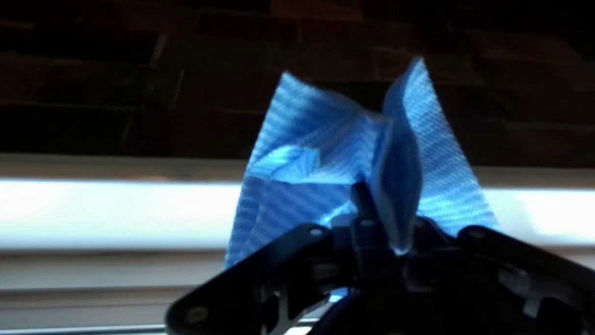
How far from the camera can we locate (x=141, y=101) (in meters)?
0.270

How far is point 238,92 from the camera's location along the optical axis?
0.289 metres

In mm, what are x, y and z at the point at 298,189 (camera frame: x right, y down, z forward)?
(0, 10, 169)

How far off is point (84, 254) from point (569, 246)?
0.397 metres

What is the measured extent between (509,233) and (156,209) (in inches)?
10.42

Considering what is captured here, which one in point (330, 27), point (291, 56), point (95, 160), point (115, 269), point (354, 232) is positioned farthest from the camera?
point (330, 27)

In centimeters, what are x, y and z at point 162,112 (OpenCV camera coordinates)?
(-9.9, -4.0, 26.6)

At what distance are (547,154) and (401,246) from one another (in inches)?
9.61

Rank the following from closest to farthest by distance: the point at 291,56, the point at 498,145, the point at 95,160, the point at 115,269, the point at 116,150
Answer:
the point at 95,160 < the point at 116,150 < the point at 115,269 < the point at 498,145 < the point at 291,56

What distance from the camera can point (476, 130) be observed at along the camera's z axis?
0.976 feet

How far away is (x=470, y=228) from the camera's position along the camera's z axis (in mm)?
121

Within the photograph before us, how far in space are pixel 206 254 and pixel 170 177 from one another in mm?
93

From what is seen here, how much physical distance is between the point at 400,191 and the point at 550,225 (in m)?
0.209

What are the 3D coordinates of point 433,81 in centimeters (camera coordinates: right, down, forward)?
(12.5, -8.0, 33.0)

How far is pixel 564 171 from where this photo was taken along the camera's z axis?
0.811 ft

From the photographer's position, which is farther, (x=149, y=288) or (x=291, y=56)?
(x=291, y=56)

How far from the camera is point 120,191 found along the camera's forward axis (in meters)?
0.208

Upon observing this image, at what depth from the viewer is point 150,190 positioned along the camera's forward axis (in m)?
0.210

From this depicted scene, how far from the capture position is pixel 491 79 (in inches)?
13.52

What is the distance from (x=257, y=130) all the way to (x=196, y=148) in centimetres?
4.6

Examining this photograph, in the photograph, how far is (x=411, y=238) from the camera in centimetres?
11.9

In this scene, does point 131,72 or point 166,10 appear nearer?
point 131,72

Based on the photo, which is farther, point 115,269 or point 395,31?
point 395,31
